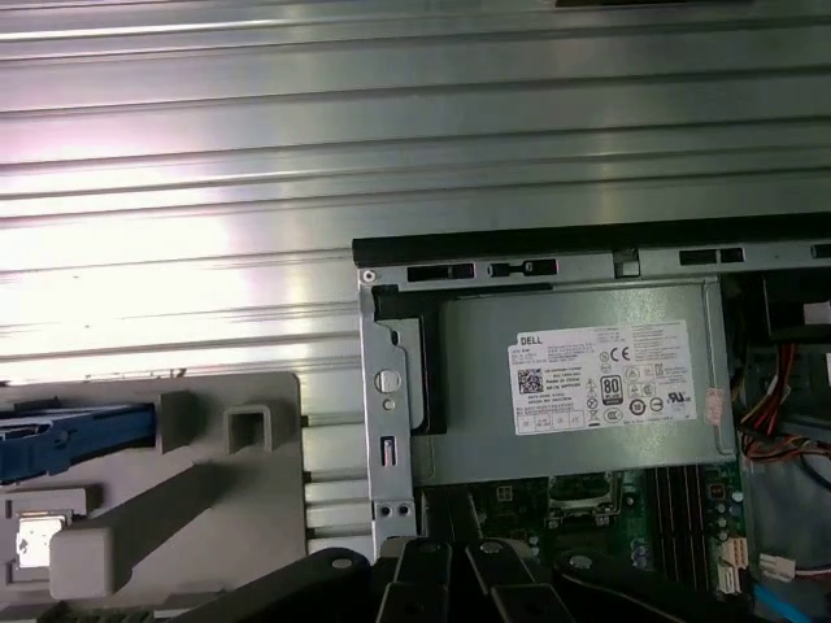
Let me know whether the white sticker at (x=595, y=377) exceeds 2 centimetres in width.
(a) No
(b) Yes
(b) Yes
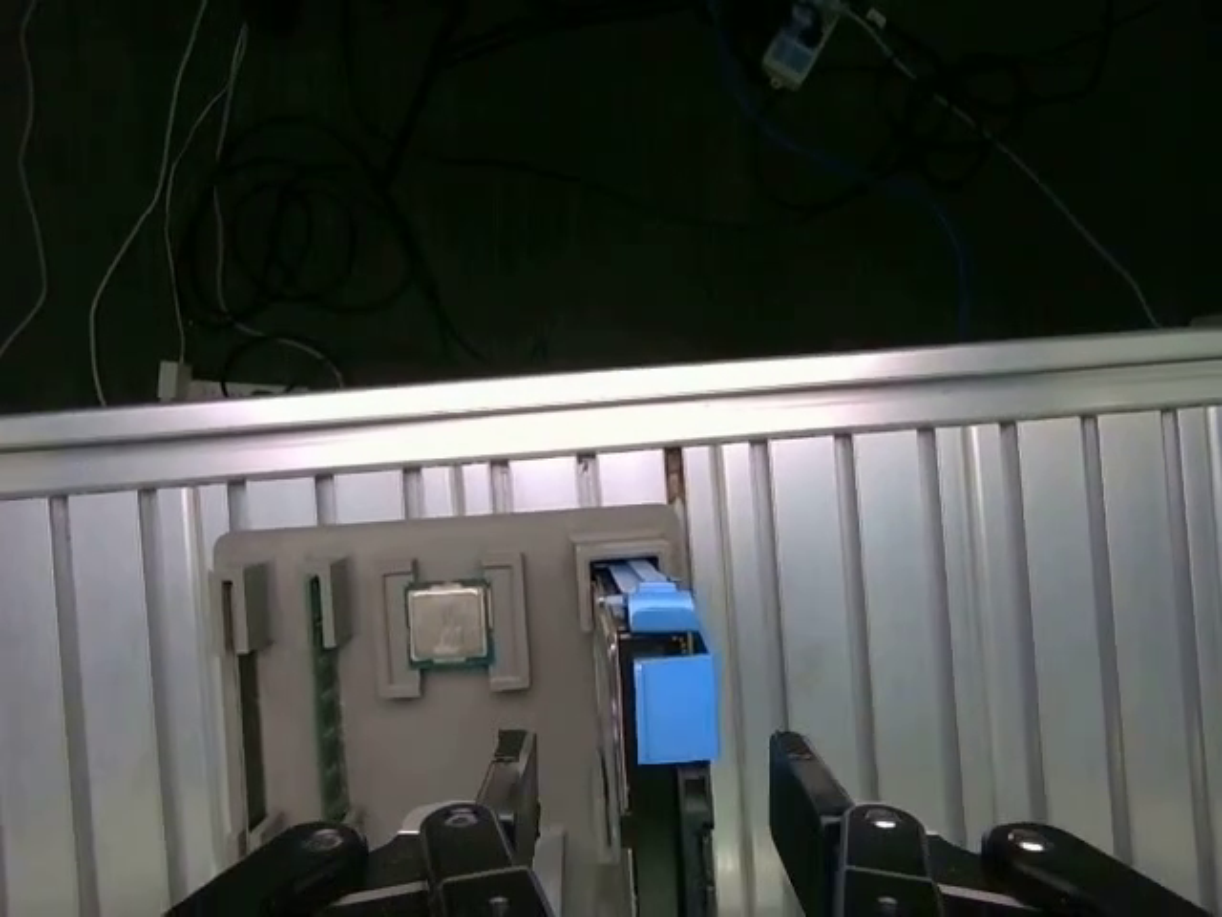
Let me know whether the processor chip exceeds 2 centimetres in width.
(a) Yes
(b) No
(a) Yes
